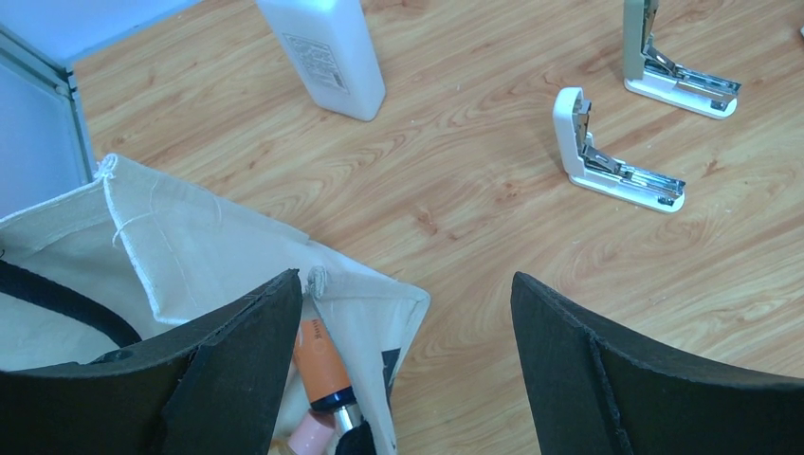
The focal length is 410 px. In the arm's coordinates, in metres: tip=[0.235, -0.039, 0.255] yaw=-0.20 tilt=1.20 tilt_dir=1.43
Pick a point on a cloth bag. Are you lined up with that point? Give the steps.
Cloth bag: at (140, 241)
Where the gripper would land, going straight down: (447, 330)
Error right in the picture: about -0.121 m
Error up in the picture: about 0.021 m
Picture right, in the arm's axes = (cos(yaw), sin(yaw)) = (cos(-0.20), sin(-0.20)) = (0.980, -0.199)
Picture up, in the arm's axes = (-sin(yaw), cos(yaw)) = (0.199, 0.980)
Move = error right * picture right + error up * picture up = -0.121 * (0.980, -0.199) + 0.021 * (0.199, 0.980) = (-0.114, 0.045) m
Goal = tip + move = (0.235, -0.039) + (-0.114, 0.045) = (0.121, 0.006) m
Length of the move = sqrt((-0.114)^2 + 0.045^2) = 0.123 m
Lined up (within 0.02 m)? 0.123 >= 0.02, so no
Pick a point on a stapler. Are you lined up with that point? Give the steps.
Stapler: at (660, 80)
Where the gripper would land, going straight down: (447, 330)
Error right in the picture: about 0.218 m
Error up in the picture: about 0.240 m
Picture right, in the arm's axes = (cos(yaw), sin(yaw)) = (cos(-0.20), sin(-0.20)) = (0.980, -0.199)
Picture up, in the arm's axes = (-sin(yaw), cos(yaw)) = (0.199, 0.980)
Move = error right * picture right + error up * picture up = 0.218 * (0.980, -0.199) + 0.240 * (0.199, 0.980) = (0.261, 0.192) m
Goal = tip + move = (0.235, -0.039) + (0.261, 0.192) = (0.496, 0.153) m
Length of the move = sqrt(0.261^2 + 0.192^2) = 0.324 m
Lined up (within 0.02 m)? 0.324 >= 0.02, so no
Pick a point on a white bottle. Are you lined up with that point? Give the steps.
White bottle: at (319, 27)
Where the gripper would land, going straight down: (447, 330)
Error right in the picture: about -0.089 m
Error up in the picture: about 0.226 m
Picture right, in the arm's axes = (cos(yaw), sin(yaw)) = (cos(-0.20), sin(-0.20)) = (0.980, -0.199)
Picture up, in the arm's axes = (-sin(yaw), cos(yaw)) = (0.199, 0.980)
Move = error right * picture right + error up * picture up = -0.089 * (0.980, -0.199) + 0.226 * (0.199, 0.980) = (-0.042, 0.239) m
Goal = tip + move = (0.235, -0.039) + (-0.042, 0.239) = (0.193, 0.200) m
Length of the move = sqrt((-0.042)^2 + 0.239^2) = 0.243 m
Lined up (within 0.02 m)? 0.243 >= 0.02, so no
